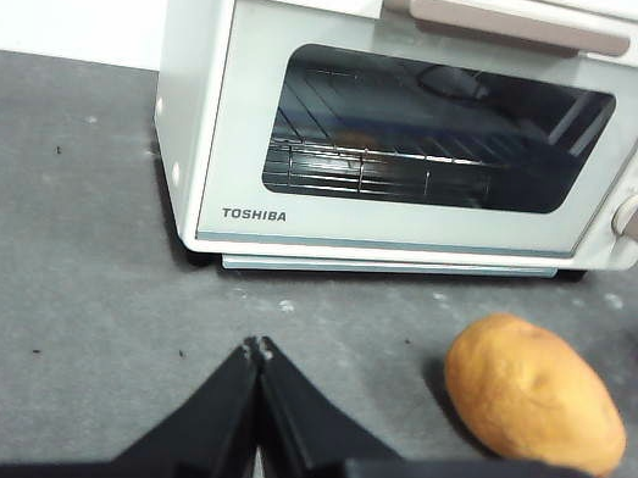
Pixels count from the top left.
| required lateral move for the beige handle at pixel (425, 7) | Right |
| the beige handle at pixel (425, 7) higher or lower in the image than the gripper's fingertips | Higher |
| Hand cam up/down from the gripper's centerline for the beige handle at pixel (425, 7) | Up |
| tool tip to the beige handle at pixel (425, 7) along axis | 17.3 centimetres |
